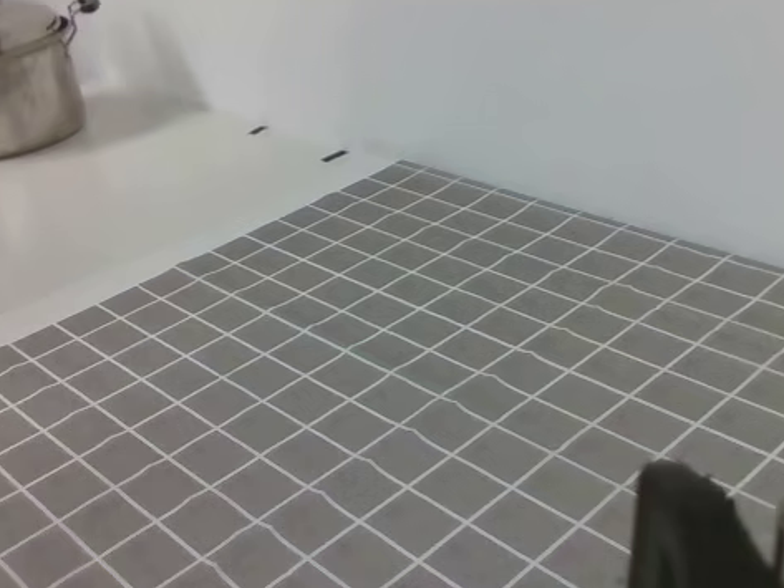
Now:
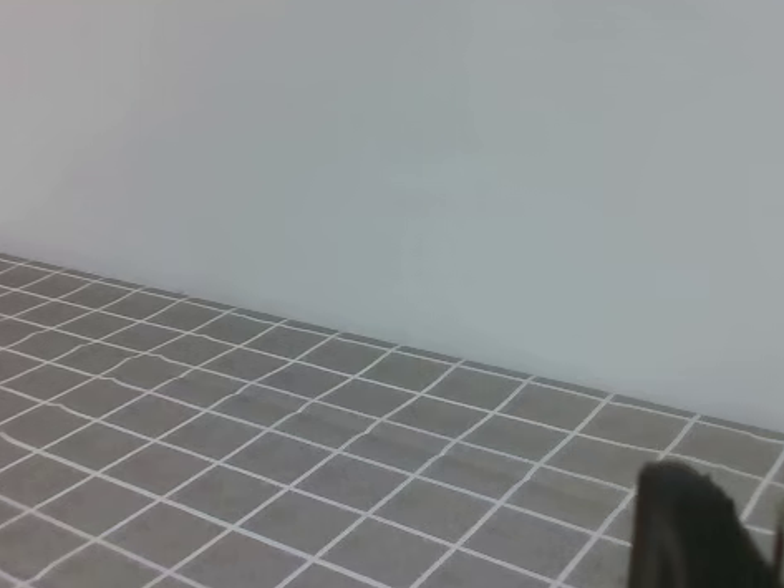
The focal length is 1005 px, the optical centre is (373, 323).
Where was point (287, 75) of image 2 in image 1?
[773, 43]
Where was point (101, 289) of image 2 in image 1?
[541, 211]
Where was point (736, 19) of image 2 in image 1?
out of view
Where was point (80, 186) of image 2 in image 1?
[524, 118]
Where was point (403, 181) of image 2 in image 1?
out of view
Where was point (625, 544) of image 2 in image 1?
out of view
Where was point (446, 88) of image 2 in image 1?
out of view
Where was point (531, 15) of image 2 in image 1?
out of view
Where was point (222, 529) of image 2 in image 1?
[762, 456]
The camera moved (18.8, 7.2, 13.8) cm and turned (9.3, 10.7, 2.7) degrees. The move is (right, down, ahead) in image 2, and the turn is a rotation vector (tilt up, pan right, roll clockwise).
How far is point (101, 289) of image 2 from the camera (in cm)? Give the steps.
In image 1: (541, 211)
Lens distortion: small
With the camera's turn undone = (541, 211) rotated by (-9.3, -10.7, -2.7) degrees = (350, 372)
Disparity in x = 350 - 101 = 249 px
Pixels from centre = 350 - 373 = -23 px
Depth = (focal length · move right - pixels from centre · move ahead) / disparity = (1005 · 18.8 - (-23) · 13.8) / 249 = (18894 - (-317.4)) / 249 = 19211.4 / 249 = 77.2 cm
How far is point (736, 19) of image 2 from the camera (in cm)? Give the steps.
In image 1: out of view, so can't triangulate
Depth by eye ≈ 47.3 cm
